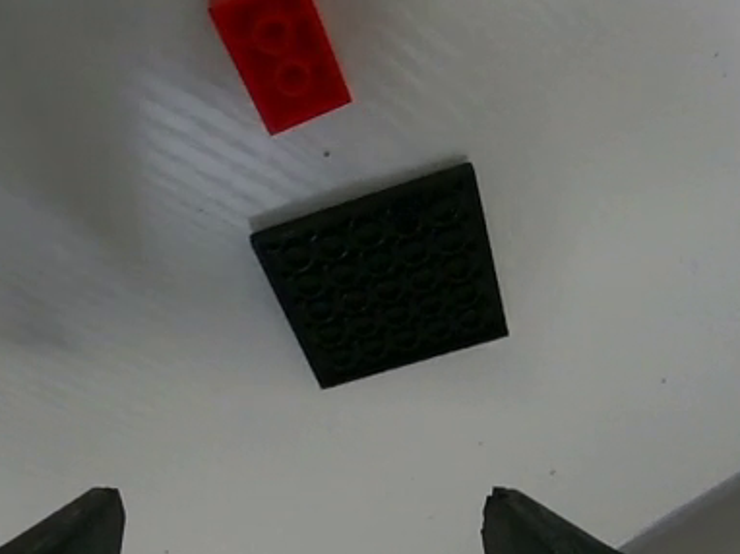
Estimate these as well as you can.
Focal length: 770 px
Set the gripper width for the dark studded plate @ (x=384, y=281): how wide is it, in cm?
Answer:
4.7 cm
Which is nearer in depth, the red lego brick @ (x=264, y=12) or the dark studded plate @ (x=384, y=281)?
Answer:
the red lego brick
